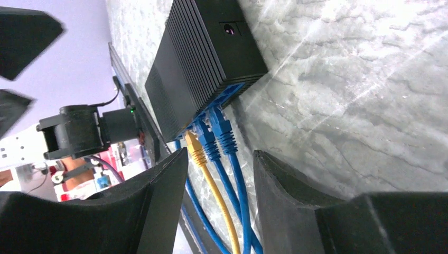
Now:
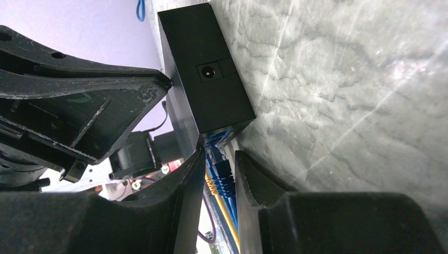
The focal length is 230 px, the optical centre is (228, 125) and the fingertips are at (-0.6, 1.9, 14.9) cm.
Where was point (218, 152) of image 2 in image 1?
[219, 112]
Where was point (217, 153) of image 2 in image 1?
[219, 113]
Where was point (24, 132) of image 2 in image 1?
out of view
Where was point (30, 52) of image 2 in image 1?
out of view
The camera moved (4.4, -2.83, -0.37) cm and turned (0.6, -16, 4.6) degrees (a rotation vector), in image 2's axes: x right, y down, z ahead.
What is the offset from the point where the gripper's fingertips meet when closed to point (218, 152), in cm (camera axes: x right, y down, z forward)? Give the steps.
Same point in image 1: (219, 112)
Lens distortion: small
Without the rotation = (219, 112) rotated by (-0.6, 16, -4.6) degrees = (283, 112)
Parallax in x = 283 - 218 = 65 px
Pixels from centre = 283 - 228 = 55 px
Depth = (focal length · move right - pixels from centre · move ahead) / parallax = (230 · 4.4 - 55 · (-0.37)) / 65 = (1012 - (-20.35)) / 65 = 1032.35 / 65 = 15.9 cm
Right of the camera = (x - centre x) · depth / focal length = (218 - 228) · 15.9 / 230 = -0.7 cm
Down from the camera = (y - centre y) · depth / focal length = (152 - 125) · 15.9 / 230 = 1.9 cm
Offset = (right, down, depth) - fingertips = (-0.7, 1.9, 15.9) - (-0.6, 1.9, 14.9) = (-0.1, 0.0, 1.0) cm
Would closing now pinch that exact spot? maybe
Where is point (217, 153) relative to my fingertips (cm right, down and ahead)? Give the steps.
Same point in image 1: (219, 113)
Lens distortion: small
Without the rotation = (219, 113) rotated by (-0.6, 16, -4.6) degrees = (283, 113)
Parallax in x = 283 - 217 = 66 px
Pixels from centre = 283 - 228 = 55 px
Depth = (focal length · move right - pixels from centre · move ahead) / parallax = (230 · 4.4 - 55 · (-0.37)) / 66 = (1012 - (-20.35)) / 66 = 1032.35 / 66 = 15.6 cm
Right of the camera = (x - centre x) · depth / focal length = (217 - 228) · 15.6 / 230 = -0.7 cm
Down from the camera = (y - centre y) · depth / focal length = (153 - 125) · 15.6 / 230 = 1.9 cm
Offset = (right, down, depth) - fingertips = (-0.7, 1.9, 15.6) - (-0.6, 1.9, 14.9) = (-0.1, 0.0, 0.7) cm
Would closing now pinch that exact spot? yes
